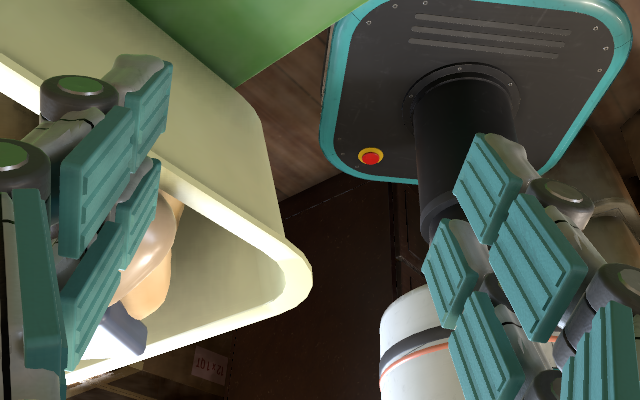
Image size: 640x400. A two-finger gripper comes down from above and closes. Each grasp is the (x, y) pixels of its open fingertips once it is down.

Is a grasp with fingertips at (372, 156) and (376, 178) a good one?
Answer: No

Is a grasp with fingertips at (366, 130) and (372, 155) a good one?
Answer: No

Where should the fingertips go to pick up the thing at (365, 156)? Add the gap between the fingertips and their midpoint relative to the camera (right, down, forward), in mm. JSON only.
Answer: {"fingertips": [[355, 155], [385, 156]], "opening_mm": 57, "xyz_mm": [97, -83, 1089]}

